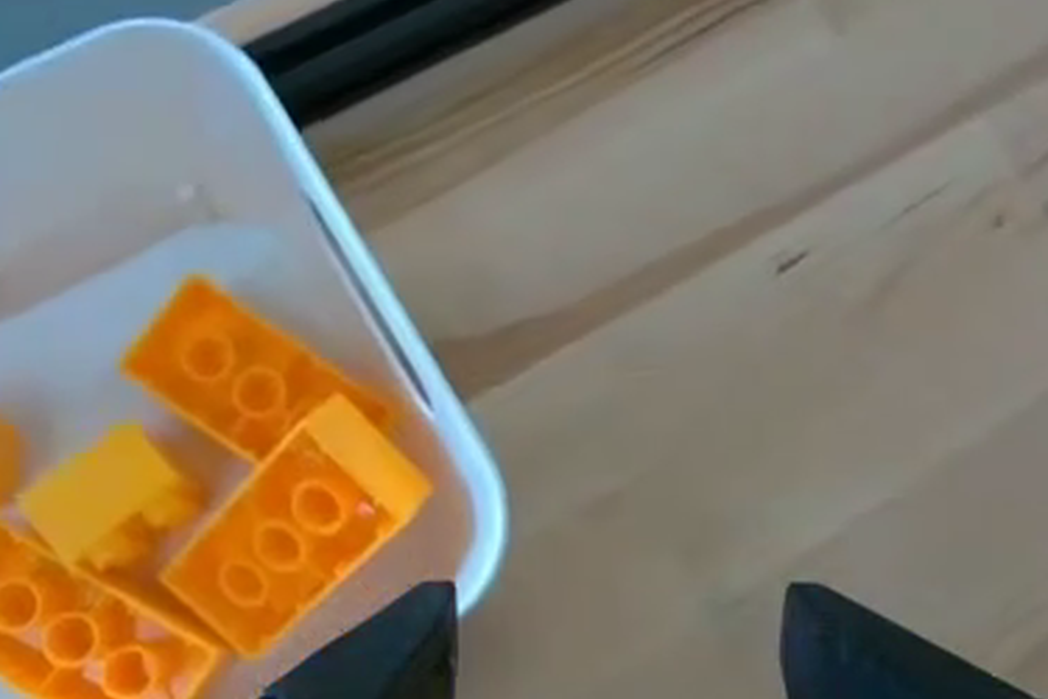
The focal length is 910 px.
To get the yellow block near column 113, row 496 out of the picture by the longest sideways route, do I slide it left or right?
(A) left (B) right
B
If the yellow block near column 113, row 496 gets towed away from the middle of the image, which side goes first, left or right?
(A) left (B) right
A
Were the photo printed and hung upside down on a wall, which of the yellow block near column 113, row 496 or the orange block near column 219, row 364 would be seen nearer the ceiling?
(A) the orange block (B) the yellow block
B
